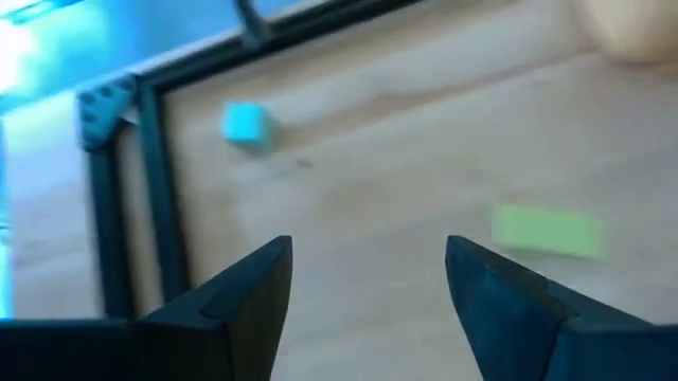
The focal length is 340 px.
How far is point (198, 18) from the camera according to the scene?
360 mm

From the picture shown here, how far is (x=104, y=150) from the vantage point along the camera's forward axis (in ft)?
1.06

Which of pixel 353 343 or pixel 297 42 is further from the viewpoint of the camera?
pixel 297 42

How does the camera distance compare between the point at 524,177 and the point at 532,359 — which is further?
the point at 524,177

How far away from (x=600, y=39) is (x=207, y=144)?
0.34 meters

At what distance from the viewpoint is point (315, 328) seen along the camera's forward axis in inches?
10.67

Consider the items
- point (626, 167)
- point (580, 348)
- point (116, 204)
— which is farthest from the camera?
point (116, 204)

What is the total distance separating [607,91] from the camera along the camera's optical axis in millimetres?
273

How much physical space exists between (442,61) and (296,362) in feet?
0.92

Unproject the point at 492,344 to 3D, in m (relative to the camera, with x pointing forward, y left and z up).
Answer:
(0.080, -0.035, -0.035)

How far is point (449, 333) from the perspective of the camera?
0.25 m

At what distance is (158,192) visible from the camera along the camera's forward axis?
30.6 cm

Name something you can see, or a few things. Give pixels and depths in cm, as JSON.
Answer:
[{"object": "green bar", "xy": [547, 230], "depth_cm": 25.9}, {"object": "teal cube", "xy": [244, 125], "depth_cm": 28.9}]

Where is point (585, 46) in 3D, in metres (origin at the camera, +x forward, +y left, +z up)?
(0.283, -0.204, 0.123)

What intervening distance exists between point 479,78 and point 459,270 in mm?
247

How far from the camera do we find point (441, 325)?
0.26 metres

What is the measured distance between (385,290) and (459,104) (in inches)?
6.59

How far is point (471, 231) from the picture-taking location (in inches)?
10.54
